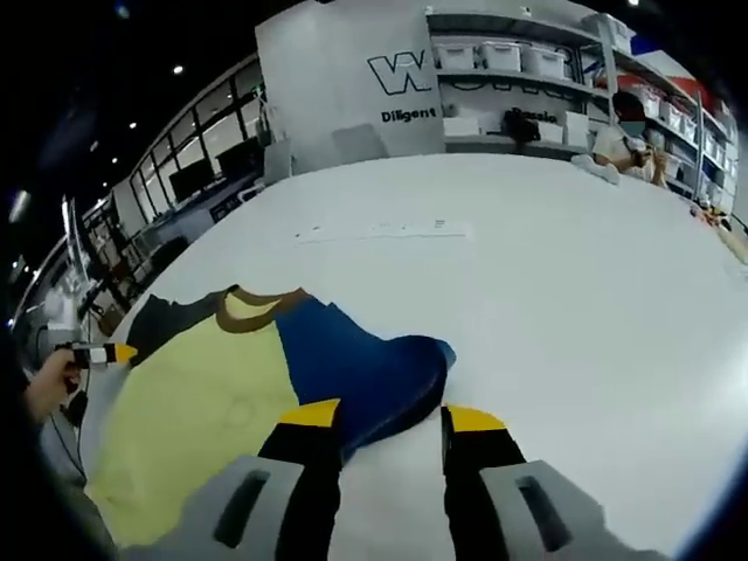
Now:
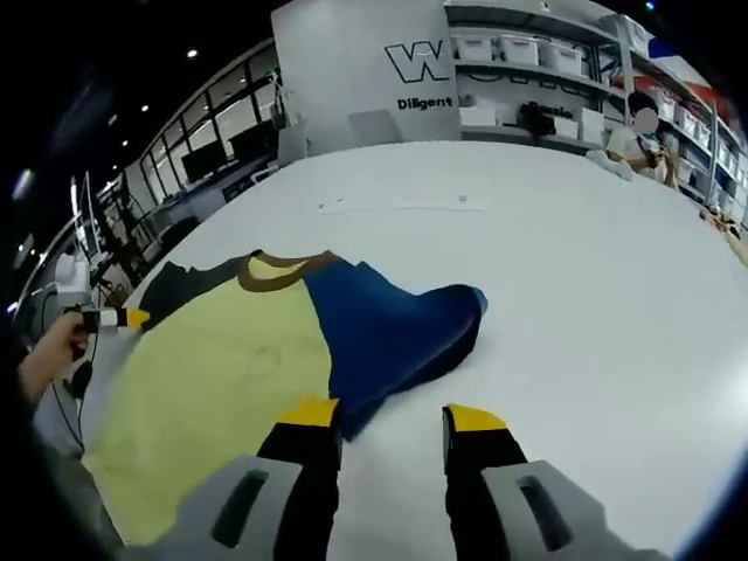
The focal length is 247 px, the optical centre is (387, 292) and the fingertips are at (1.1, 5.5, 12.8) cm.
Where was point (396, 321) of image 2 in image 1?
[365, 369]
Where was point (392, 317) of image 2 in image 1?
[360, 364]
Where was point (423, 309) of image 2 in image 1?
[391, 357]
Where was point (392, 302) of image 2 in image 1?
[360, 347]
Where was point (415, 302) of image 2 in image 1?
[383, 348]
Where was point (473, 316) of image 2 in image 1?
[438, 371]
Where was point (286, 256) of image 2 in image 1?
[262, 293]
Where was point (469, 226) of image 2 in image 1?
[446, 254]
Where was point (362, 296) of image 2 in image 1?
[332, 339]
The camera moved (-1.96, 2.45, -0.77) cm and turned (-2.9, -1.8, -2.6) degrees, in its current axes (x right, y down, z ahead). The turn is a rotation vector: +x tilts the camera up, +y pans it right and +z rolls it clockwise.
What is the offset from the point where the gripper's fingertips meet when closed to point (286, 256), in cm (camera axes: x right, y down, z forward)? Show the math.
Match in image 1: (262, 293)
Lens distortion: too large to triangulate
Depth by eye ≈ 28.6 cm
Right of the camera ≈ -12.6 cm
Down from the camera ≈ -4.4 cm
From the fingertips = (right, down, depth) - fingertips = (-12.6, -4.4, 28.6) - (1.1, 5.5, 12.8) = (-13.7, -9.9, 15.8) cm
Is that point where the fingertips would close? no
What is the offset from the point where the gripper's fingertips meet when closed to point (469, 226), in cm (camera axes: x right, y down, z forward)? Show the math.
Match in image 1: (446, 254)
Lens distortion: too large to triangulate
Depth by eye ≈ 27.1 cm
Right of the camera ≈ 9.5 cm
Down from the camera ≈ -7.8 cm
From the fingertips = (right, down, depth) - fingertips = (9.5, -7.8, 27.1) - (1.1, 5.5, 12.8) = (8.4, -13.3, 14.3) cm
Is that point where the fingertips would close? no
